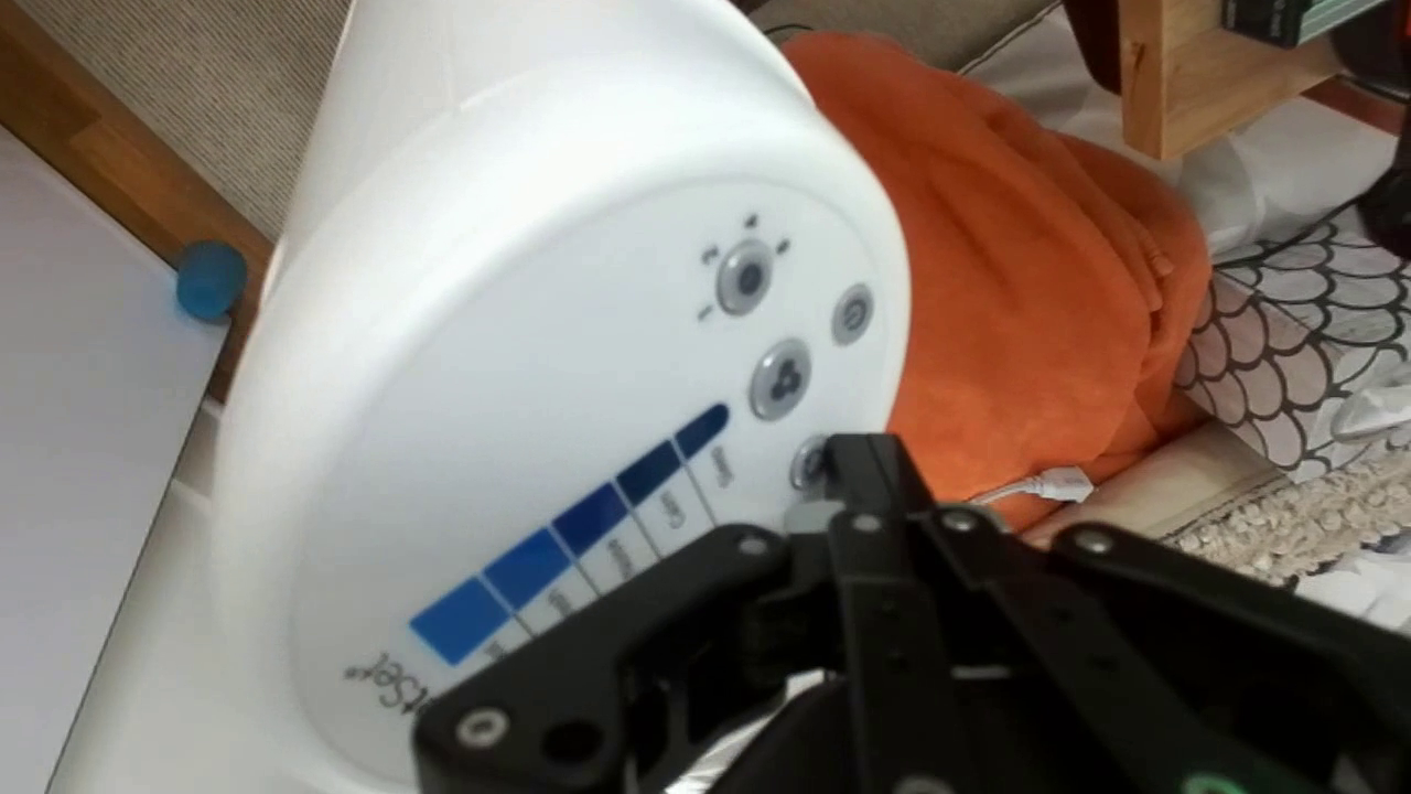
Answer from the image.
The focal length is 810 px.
How far would I have to move to get from the blue graded bar at pixel column 467, row 615 to the orange blanket at pixel column 1055, row 240 in a straight line in centimeters? Write numbers in words.

Forty-seven centimetres

